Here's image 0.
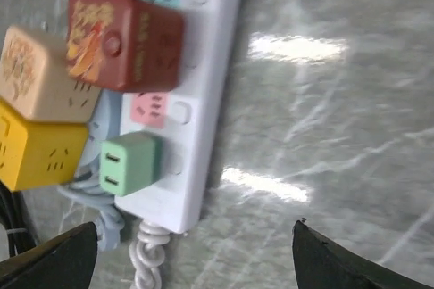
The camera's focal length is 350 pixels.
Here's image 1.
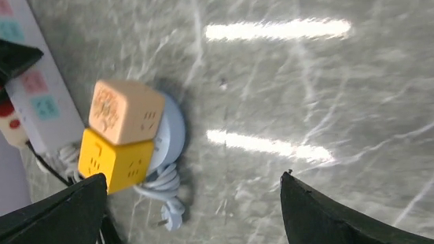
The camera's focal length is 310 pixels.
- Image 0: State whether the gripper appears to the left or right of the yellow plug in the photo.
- right
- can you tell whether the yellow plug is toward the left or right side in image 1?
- left
